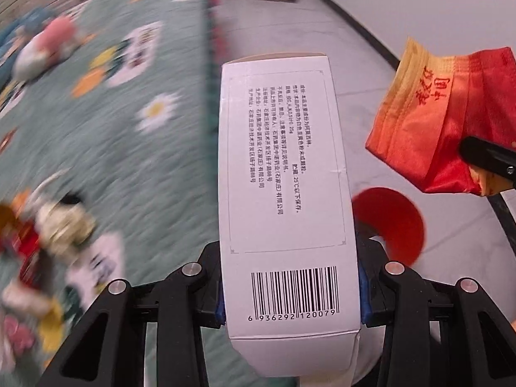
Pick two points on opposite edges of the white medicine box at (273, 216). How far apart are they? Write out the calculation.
Actual size ≈ 4.0 cm
Endpoints: (218, 220), (351, 211)
Size in the image = √((351 − 218)² + (220 − 211)²) = 133 px
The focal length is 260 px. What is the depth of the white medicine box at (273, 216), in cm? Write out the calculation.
Depth = focal length × actual size / size in the image = 260 × 4.0 / 133 = 7.8 cm
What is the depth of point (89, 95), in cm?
37.7
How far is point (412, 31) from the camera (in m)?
1.131
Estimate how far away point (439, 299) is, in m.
0.062
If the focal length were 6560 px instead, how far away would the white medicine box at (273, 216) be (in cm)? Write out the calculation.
Depth = focal length × actual size / size in the image = 6560 × 4.0 / 133 = 197.3 cm
